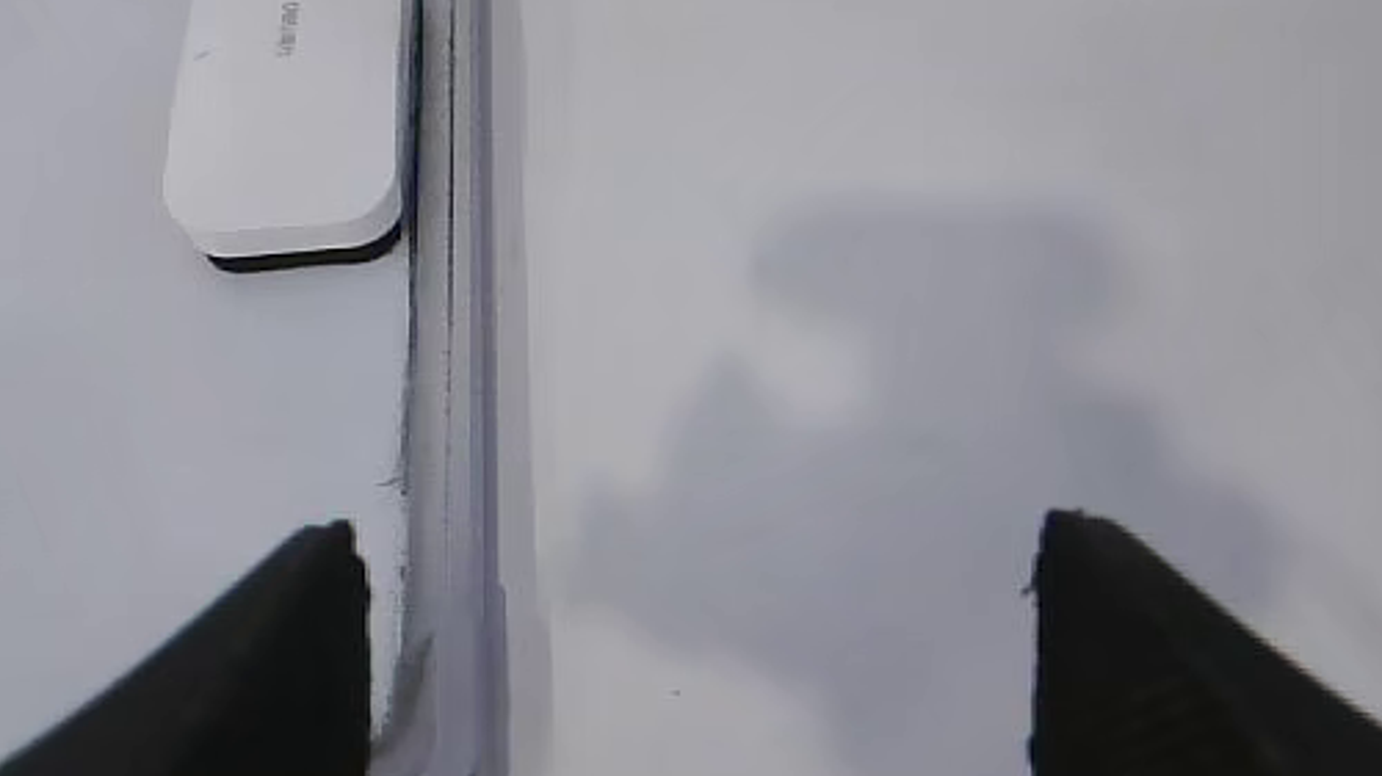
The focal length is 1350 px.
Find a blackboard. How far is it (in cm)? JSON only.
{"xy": [449, 774], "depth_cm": 28.9}
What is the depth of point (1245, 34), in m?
0.441
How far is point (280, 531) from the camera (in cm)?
33.4
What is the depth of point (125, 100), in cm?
42.9
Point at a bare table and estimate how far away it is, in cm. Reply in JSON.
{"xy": [982, 128], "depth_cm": 42.1}
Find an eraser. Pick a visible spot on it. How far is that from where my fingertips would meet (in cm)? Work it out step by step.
Where the fingertips would meet: at (695, 606), depth ≈ 12.1 cm
Eraser: at (294, 92), depth ≈ 37.6 cm
Forward = object depth − fingertip depth = 37.6 − 12.1 = 25.5 cm
Right of the fingertips ≈ -11.3 cm
Down from the fingertips ≈ -8.9 cm
Straight-line distance = √(forward² + right² + down²) = √(25.5² + (-11.3)² + (-8.9)²) = 29.3 cm
